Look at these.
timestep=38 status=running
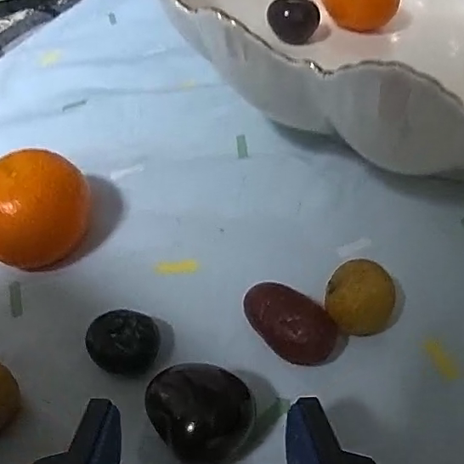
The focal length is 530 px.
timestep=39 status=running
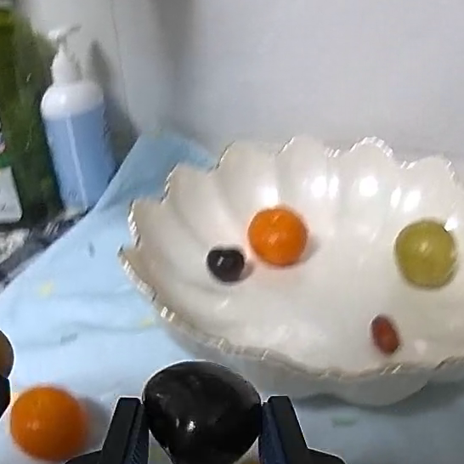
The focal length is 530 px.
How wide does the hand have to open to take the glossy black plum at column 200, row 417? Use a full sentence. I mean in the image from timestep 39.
From the image, the width of the glossy black plum at column 200, row 417 is estimated at 1.0in.

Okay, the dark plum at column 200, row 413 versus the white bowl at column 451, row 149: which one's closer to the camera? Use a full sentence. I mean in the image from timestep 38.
Comparing the dark plum at column 200, row 413 and the white bowl at column 451, row 149, the smaller distance from the camera belongs to the dark plum.

